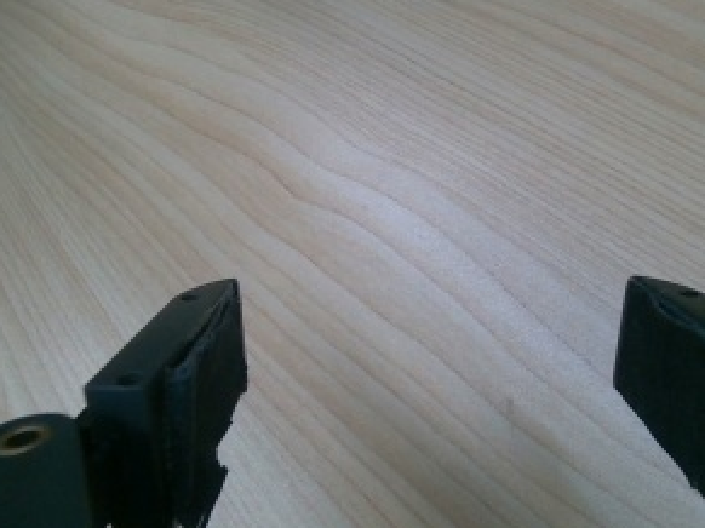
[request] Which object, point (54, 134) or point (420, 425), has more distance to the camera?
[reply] Point (54, 134)
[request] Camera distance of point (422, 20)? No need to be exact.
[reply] 213 millimetres
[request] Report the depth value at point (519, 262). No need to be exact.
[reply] 152 millimetres
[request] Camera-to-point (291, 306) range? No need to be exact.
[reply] 159 millimetres
